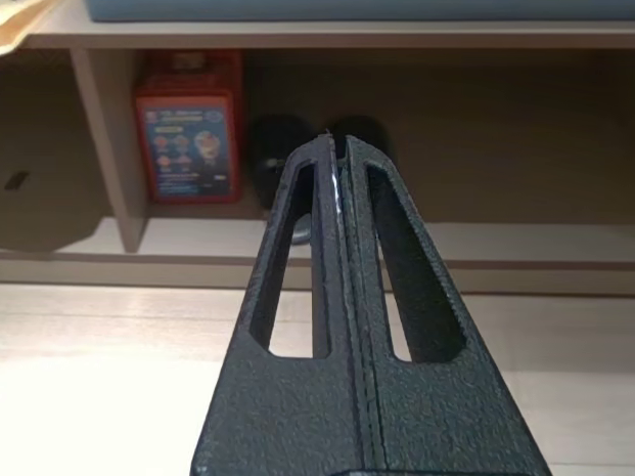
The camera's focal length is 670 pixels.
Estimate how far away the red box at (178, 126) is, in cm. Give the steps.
Real size ≈ 13.8 cm
Endpoints: (138, 126), (237, 126)
Size in the image = 237 - 138 = 99 px
Depth = focal length × real size / size in the image = 670 × 13.8 / 99 = 93.4 cm
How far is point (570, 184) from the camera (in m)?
1.018
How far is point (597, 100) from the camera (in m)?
1.165
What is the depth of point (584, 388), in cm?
85.0
